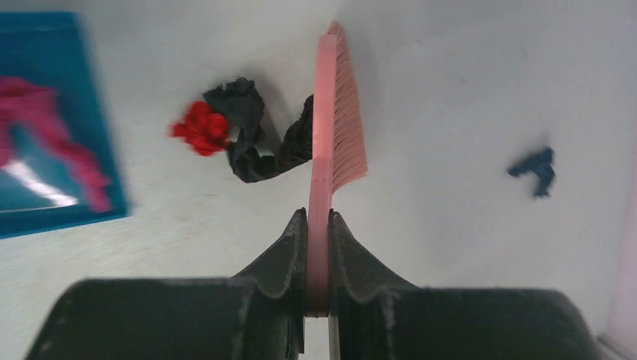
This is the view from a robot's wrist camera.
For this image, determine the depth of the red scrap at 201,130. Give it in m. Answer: Around 0.205 meters.
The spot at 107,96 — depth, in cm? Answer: I'd say 20.0 centimeters.
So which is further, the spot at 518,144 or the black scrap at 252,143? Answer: That would be the spot at 518,144.
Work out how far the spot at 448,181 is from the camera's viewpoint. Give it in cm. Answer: 32.2 centimeters.
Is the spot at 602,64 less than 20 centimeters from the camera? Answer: no
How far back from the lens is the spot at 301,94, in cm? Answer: I'd say 24.1 centimeters.
